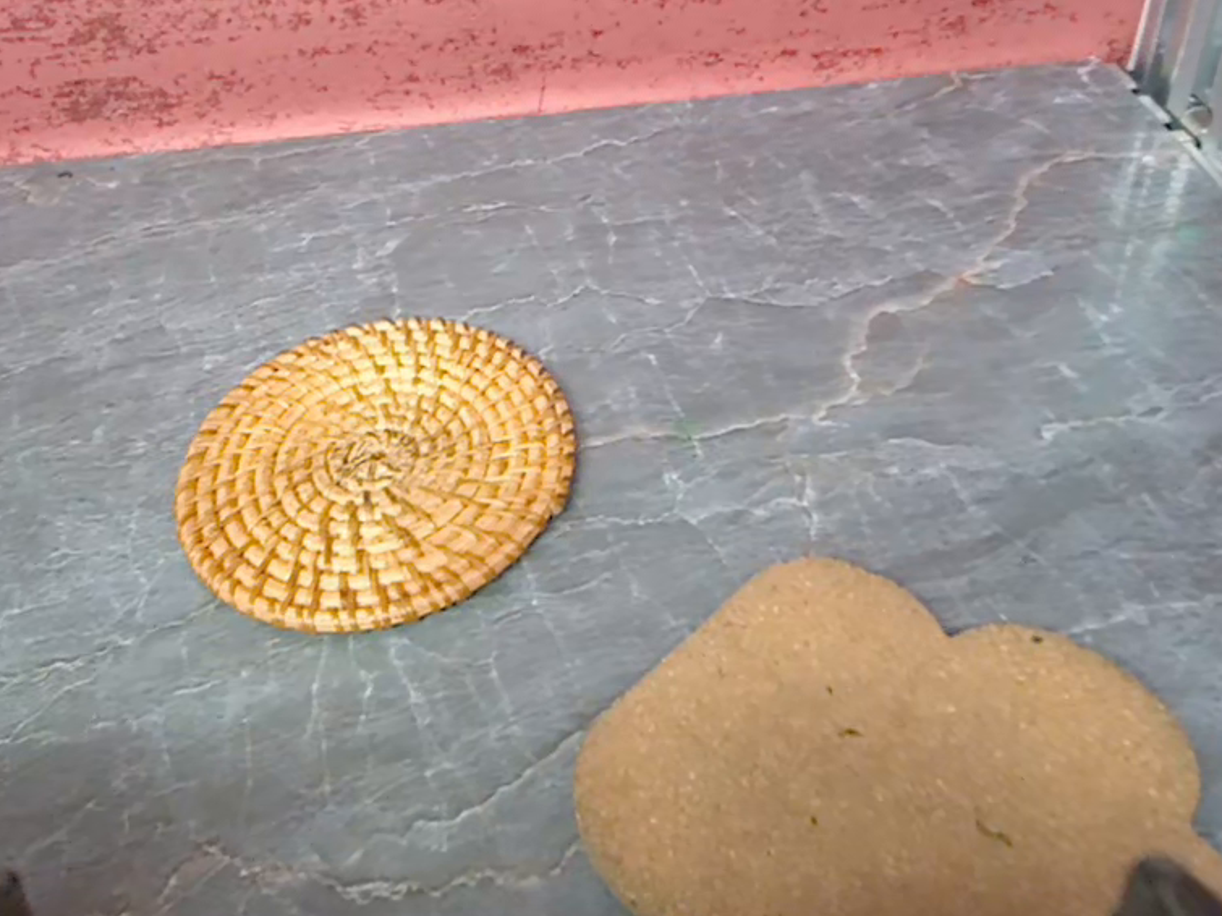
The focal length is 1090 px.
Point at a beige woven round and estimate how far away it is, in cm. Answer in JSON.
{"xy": [373, 481], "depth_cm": 28.8}
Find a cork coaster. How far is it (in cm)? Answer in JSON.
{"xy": [869, 798], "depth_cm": 21.3}
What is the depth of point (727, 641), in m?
0.242
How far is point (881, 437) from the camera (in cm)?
29.2
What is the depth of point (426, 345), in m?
0.328
